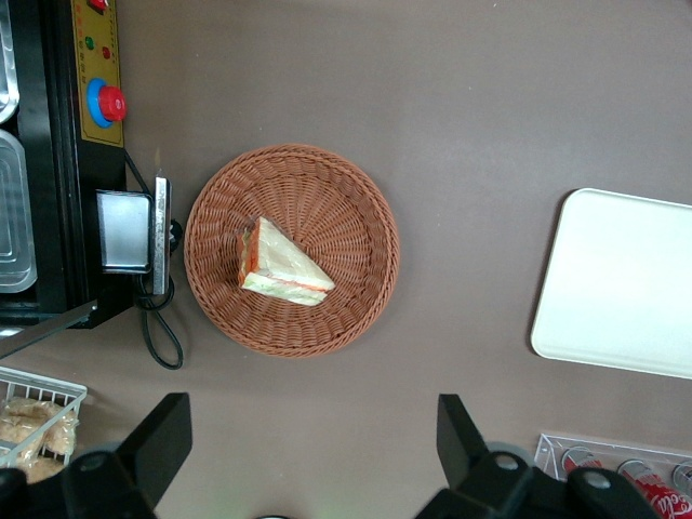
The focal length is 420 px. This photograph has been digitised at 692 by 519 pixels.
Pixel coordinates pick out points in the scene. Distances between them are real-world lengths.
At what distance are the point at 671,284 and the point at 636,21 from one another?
386mm

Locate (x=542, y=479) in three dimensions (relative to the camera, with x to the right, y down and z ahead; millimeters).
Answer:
(48, 53, 104)

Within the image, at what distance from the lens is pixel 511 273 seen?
2.086ft

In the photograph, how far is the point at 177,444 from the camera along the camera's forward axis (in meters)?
0.136

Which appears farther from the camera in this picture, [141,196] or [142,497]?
[141,196]

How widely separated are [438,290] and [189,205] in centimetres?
38.9

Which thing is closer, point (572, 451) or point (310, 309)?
point (310, 309)

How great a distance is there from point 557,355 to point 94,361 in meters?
0.725

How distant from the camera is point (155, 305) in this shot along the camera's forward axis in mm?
629

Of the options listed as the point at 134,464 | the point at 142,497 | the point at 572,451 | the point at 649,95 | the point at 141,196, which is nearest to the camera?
the point at 142,497

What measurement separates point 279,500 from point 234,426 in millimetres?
152

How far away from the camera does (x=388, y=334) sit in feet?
2.131

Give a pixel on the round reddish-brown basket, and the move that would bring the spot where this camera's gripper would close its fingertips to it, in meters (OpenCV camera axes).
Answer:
(346, 205), offset (0.009, -0.136, 0.432)

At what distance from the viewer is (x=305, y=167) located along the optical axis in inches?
22.41

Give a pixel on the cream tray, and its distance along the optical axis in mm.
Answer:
(627, 282), 640 mm

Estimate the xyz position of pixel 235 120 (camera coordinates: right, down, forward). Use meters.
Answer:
(-0.161, -0.204, 0.590)

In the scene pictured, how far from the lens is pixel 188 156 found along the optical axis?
0.597 metres

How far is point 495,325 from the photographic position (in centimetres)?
65.0

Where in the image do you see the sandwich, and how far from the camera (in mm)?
[280,265], 522 mm

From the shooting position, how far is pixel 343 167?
546mm
